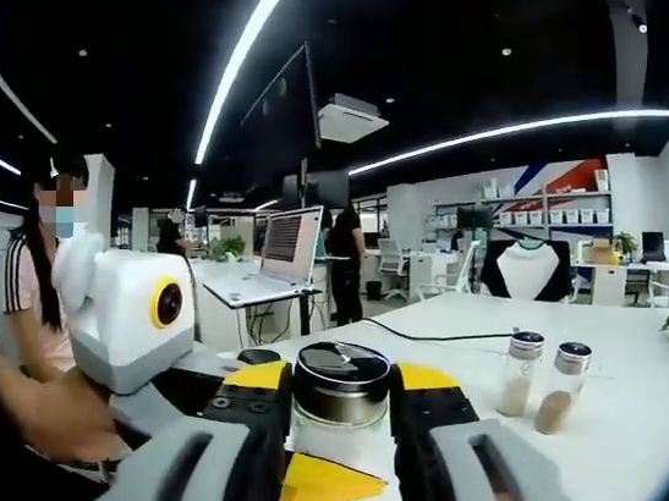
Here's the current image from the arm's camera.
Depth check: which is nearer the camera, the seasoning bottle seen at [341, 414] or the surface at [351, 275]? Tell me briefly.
The seasoning bottle seen at [341, 414], I think.

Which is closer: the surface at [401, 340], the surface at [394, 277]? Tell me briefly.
It looks like the surface at [401, 340] is nearer.

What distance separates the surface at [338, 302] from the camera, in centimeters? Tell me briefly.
Depth: 238 centimetres.

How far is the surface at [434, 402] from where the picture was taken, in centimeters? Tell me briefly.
7 centimetres, roughly.

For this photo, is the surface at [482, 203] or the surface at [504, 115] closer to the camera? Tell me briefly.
The surface at [504, 115] is nearer the lens.

